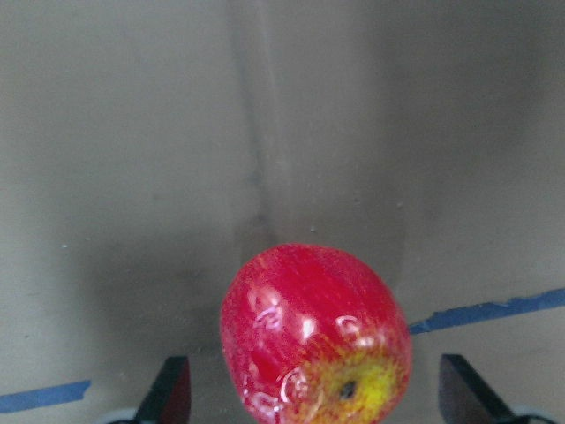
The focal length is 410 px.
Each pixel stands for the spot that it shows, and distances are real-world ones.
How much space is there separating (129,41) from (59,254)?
0.352 ft

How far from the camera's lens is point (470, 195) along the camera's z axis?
0.210m

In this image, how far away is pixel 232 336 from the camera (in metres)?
0.163

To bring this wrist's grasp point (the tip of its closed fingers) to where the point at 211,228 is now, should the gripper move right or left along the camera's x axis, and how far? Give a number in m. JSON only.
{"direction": "left", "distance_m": 0.049}

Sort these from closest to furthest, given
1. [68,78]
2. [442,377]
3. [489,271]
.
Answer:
[442,377] < [68,78] < [489,271]

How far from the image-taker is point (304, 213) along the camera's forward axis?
0.205 m

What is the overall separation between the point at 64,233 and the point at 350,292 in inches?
5.50

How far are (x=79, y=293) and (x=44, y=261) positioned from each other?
0.075 feet

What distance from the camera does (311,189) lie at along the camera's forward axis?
20.3 centimetres

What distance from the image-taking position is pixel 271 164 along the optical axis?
20.0 centimetres

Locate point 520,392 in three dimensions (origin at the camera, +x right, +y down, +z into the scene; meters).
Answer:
(0.132, 0.102, 0.229)

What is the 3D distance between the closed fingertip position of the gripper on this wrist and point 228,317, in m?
0.040

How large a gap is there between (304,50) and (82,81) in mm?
104

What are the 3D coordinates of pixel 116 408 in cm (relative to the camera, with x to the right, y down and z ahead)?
(-8.8, 10.3, 21.2)

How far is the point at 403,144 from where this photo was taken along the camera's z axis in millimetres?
204

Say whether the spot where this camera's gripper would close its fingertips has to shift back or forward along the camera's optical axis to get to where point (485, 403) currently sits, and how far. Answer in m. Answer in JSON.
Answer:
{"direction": "back", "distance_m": 0.048}

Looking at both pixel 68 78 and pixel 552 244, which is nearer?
pixel 68 78

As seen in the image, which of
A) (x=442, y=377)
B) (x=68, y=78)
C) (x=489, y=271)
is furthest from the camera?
(x=489, y=271)

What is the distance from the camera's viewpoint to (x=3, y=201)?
0.194 m

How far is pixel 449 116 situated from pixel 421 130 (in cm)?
1.6

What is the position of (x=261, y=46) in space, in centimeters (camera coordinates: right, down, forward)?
(-1.2, -7.8, 19.2)

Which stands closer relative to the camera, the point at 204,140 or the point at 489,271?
the point at 204,140

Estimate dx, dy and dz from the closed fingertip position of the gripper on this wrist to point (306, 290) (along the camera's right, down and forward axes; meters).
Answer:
(-0.004, -0.029, -0.005)

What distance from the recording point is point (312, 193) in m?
0.204

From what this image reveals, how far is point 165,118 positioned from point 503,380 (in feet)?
0.748

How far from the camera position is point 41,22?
18.3 cm
